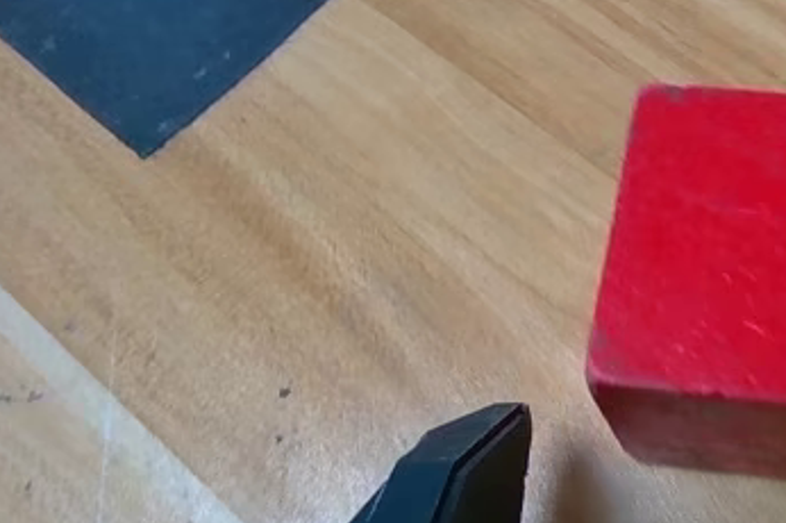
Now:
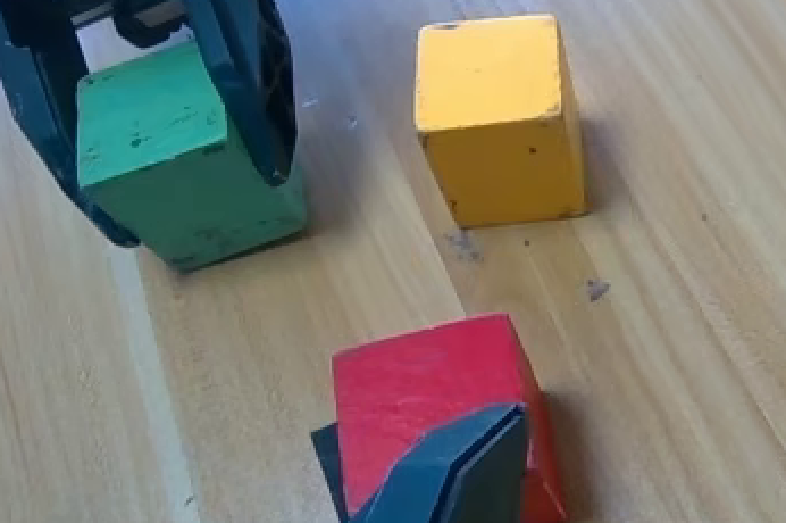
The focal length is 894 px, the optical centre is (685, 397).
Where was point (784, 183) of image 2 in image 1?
out of view
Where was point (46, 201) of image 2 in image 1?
out of view
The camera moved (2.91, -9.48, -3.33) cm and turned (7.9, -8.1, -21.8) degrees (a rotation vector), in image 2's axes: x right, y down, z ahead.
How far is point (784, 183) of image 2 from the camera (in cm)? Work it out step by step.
Same point in image 1: out of view, so can't triangulate
Depth ≈ 26.8 cm
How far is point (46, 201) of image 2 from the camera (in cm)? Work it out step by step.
Same point in image 1: out of view, so can't triangulate
Depth ≈ 27.6 cm
